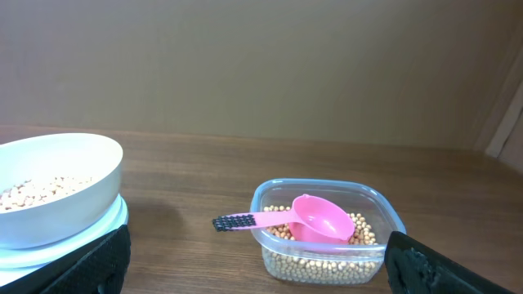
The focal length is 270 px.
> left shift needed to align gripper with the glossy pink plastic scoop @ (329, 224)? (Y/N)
N
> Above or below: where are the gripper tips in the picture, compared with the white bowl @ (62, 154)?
Below
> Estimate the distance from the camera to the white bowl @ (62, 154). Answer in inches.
14.1 inches
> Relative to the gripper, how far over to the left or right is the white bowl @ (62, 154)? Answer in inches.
Left: 10.6 inches
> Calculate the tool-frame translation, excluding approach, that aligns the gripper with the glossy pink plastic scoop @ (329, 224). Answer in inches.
Right: 3.3 inches / down: 5.6 inches
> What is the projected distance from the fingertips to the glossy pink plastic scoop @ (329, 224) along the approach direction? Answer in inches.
6.9 inches
